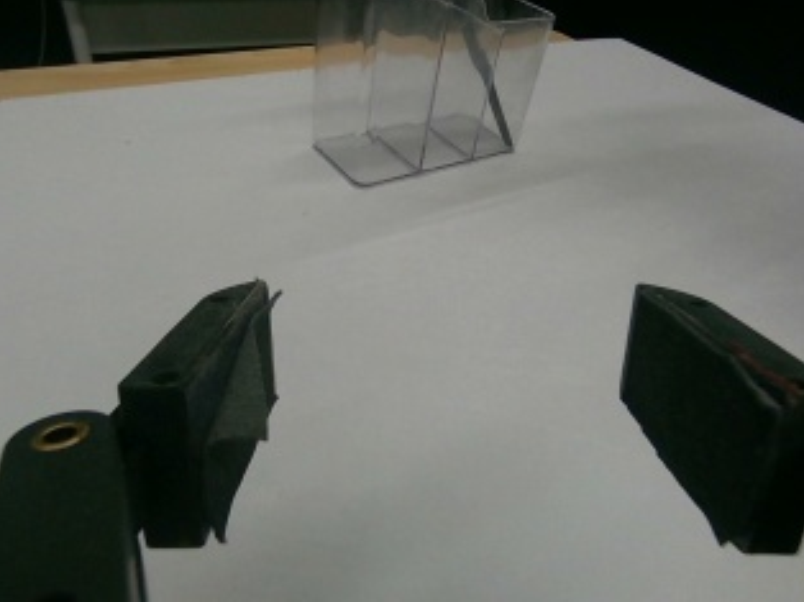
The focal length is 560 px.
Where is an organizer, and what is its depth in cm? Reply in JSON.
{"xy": [428, 55], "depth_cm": 28.4}
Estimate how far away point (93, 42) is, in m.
1.468
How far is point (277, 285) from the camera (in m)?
0.251
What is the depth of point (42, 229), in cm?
25.8
